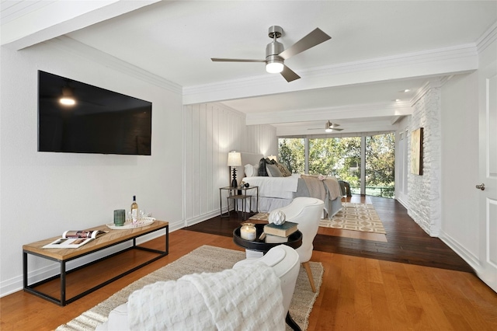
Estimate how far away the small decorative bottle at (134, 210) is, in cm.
292.8
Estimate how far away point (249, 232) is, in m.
2.082
